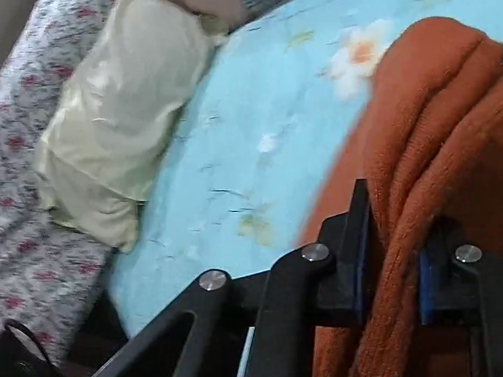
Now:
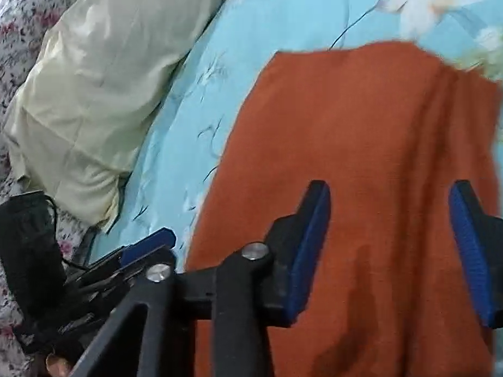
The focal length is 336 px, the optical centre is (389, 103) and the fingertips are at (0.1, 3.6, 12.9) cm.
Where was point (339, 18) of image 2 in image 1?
[302, 78]
